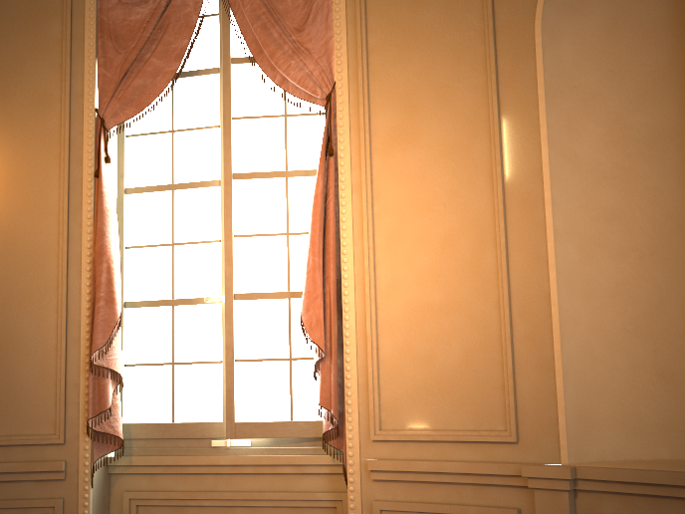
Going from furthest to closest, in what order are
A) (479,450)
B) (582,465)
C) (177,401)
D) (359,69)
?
(177,401) → (359,69) → (479,450) → (582,465)

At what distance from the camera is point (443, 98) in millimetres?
4001

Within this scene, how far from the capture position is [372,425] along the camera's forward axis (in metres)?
3.98

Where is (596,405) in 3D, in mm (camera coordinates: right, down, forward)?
(1027, 602, 3591)

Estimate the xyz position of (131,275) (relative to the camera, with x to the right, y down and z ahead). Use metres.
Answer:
(-1.13, 0.10, 4.72)

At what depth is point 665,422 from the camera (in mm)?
3594

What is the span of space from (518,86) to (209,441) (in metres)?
2.30

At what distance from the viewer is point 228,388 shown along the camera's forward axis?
14.3ft

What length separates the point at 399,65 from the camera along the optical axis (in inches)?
163

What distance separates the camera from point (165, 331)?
463 cm

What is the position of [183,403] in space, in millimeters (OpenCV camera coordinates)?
(-822, 760, 4548)

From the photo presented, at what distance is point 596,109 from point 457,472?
65.0 inches

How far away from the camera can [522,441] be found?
3607 millimetres

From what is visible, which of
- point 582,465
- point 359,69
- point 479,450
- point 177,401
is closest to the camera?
point 582,465

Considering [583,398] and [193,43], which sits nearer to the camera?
[583,398]

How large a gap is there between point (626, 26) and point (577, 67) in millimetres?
284

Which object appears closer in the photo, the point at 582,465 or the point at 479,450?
the point at 582,465

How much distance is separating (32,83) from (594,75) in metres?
2.84

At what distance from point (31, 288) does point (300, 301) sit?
4.51ft

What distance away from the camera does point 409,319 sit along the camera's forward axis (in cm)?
397

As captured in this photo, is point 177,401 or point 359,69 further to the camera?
point 177,401

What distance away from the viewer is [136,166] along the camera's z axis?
4.80m

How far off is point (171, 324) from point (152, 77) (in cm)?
129
